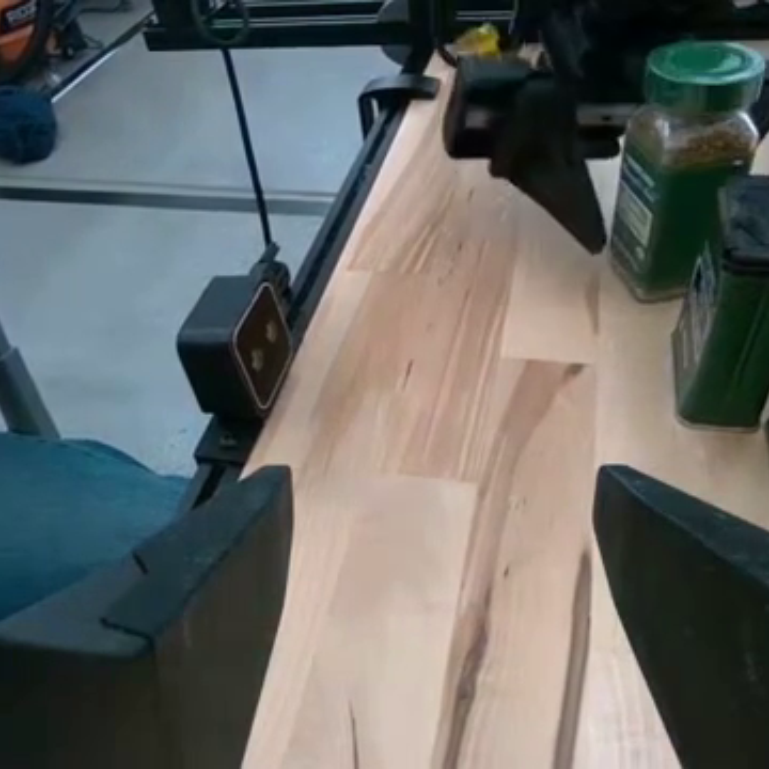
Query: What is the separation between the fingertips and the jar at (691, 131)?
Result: 0.236 m
